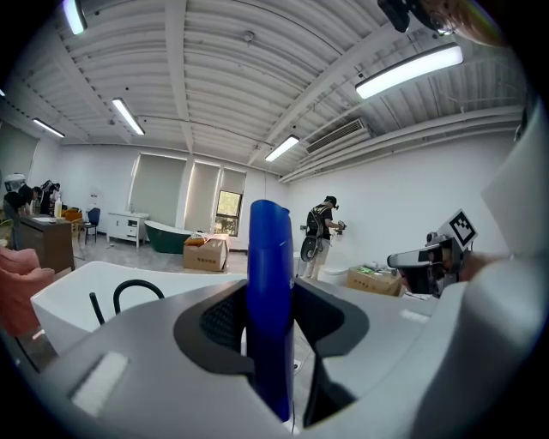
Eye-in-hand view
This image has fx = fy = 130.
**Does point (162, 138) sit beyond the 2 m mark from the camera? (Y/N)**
Y

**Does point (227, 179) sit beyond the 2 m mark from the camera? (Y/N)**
Y

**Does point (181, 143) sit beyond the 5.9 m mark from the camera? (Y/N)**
N

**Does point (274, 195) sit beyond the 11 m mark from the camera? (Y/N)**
N

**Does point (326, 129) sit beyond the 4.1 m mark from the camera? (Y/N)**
N

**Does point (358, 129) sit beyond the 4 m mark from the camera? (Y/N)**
N

